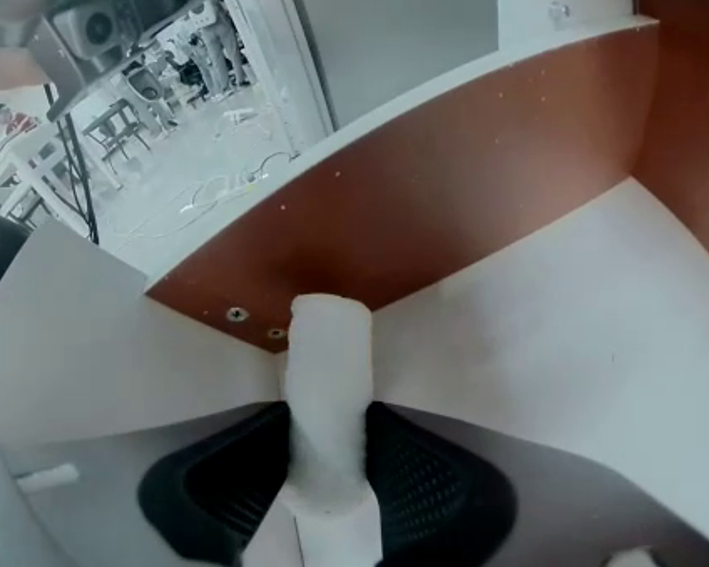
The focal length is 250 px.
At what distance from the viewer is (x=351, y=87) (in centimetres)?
36.3

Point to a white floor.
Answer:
(581,350)

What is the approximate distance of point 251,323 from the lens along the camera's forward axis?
13.3 cm

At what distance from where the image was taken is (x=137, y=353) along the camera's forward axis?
3.22 inches

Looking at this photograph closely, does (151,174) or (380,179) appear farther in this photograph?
(151,174)

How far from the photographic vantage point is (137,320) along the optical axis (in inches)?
3.43

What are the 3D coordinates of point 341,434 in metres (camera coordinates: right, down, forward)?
(-0.004, 0.060, 0.092)

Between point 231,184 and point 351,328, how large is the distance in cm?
101.3

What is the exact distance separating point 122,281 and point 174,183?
53.94 inches

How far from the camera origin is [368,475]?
9.3 cm

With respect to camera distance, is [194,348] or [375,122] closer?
[375,122]

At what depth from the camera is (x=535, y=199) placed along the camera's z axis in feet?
0.377

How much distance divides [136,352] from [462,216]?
0.512 feet

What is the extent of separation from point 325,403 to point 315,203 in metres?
0.077

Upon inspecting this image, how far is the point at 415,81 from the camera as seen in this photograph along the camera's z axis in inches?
15.07

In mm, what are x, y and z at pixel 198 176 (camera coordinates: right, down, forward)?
(-737, -518, 1019)

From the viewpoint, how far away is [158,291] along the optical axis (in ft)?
0.318

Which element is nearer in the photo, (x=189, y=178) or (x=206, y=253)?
(x=206, y=253)
